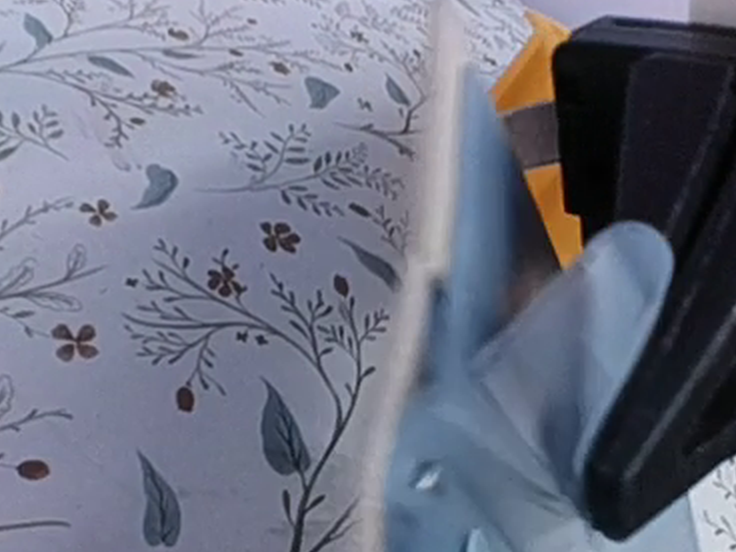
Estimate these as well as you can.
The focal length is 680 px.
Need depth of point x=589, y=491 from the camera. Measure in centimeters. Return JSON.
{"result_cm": 7.5}
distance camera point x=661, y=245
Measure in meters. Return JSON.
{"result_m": 0.085}
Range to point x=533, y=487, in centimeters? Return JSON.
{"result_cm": 7.9}
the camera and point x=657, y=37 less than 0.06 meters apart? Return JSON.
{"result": false}
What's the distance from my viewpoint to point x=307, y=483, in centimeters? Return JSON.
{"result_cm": 18.7}
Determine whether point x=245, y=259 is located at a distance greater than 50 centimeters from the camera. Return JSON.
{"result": false}
